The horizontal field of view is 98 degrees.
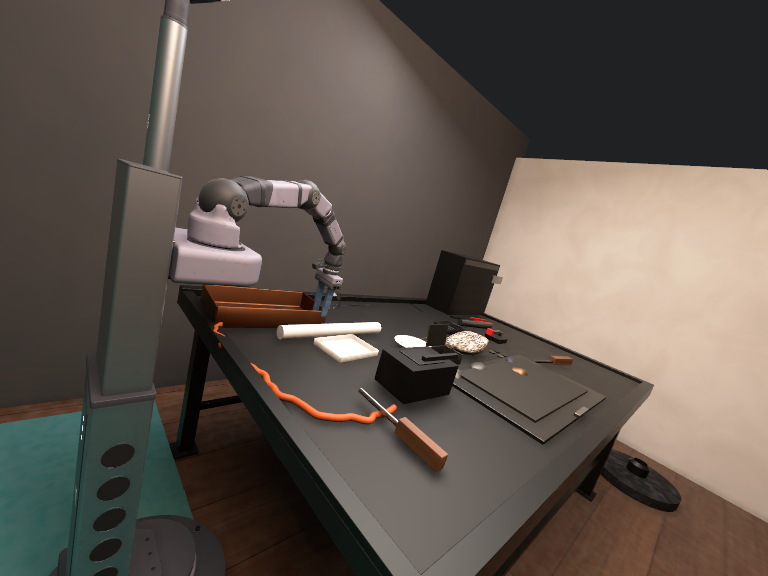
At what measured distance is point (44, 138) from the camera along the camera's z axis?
1334mm

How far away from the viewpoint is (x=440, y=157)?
285.7 centimetres

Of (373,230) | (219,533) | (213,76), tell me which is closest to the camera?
(219,533)

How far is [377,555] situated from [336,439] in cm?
28.2

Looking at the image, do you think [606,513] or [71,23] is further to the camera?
[606,513]

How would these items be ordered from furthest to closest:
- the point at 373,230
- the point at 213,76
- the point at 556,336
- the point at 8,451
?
1. the point at 556,336
2. the point at 373,230
3. the point at 213,76
4. the point at 8,451

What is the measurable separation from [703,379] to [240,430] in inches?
127.96

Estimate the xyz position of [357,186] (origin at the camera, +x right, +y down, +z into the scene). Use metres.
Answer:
(-0.191, -0.731, 2.391)

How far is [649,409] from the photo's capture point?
271.0 centimetres

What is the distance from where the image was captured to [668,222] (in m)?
2.69

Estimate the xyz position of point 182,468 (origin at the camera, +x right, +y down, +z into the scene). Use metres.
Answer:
(-0.882, 0.790, 1.453)

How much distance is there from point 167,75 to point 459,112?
101.61 inches

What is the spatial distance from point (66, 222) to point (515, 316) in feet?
11.60

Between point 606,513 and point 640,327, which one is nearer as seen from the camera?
point 606,513

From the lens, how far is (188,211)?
5.726 feet

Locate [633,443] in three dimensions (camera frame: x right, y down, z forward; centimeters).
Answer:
(208.2, 129.8, 277.1)

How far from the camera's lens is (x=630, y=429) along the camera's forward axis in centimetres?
279.1

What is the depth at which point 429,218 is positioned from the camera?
9.880ft

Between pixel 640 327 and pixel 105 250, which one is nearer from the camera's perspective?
pixel 105 250

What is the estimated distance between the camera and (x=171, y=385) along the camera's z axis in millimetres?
1971

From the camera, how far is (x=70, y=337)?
1.59m

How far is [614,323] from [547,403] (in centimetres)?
221.2

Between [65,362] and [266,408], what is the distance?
1513 millimetres
